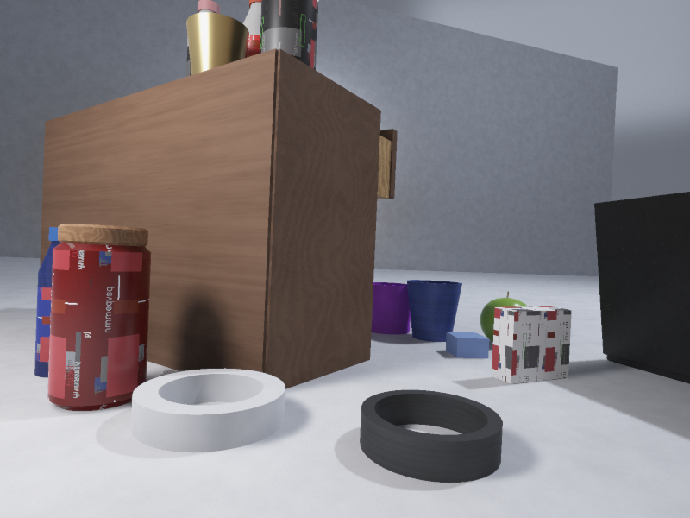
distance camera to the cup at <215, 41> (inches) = 18
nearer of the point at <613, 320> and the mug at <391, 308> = point at <613, 320>
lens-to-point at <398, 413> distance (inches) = 13
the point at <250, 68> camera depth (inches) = 16
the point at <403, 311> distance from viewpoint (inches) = 28
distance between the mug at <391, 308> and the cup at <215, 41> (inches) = 18
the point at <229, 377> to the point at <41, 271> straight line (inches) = 8
